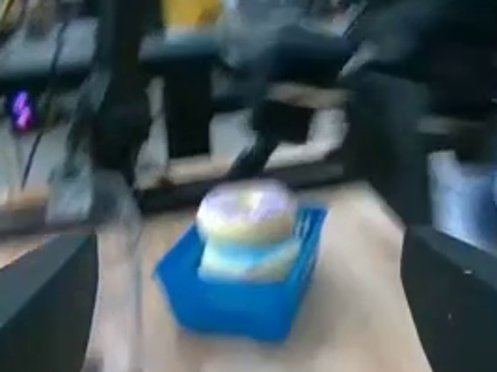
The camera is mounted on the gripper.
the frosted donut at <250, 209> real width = 7.8cm
